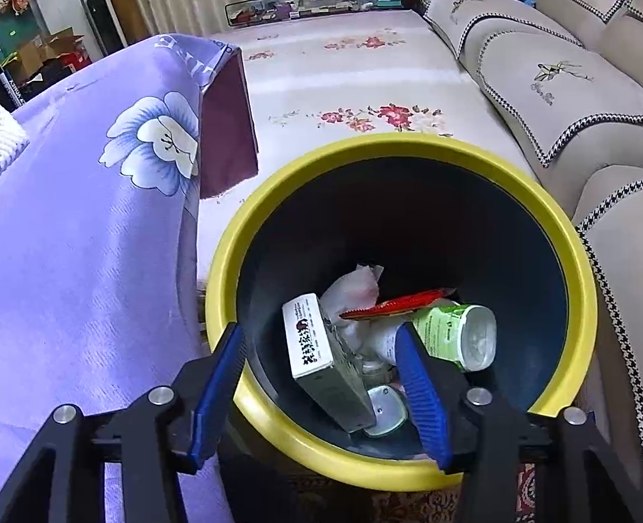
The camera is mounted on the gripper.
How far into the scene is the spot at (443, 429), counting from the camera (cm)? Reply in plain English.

The camera sees the spot at (443, 429) at a depth of 6.9cm.

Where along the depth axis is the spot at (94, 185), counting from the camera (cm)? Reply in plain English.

The camera is separated from the spot at (94, 185) by 19.4cm.

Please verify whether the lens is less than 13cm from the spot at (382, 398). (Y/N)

N

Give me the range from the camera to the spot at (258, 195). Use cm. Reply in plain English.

The spot at (258, 195) is at a depth of 22.7cm.

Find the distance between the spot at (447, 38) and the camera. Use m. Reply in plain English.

Along the camera's viewing axis, the spot at (447, 38) is 1.258m out.

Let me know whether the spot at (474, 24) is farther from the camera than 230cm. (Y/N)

N

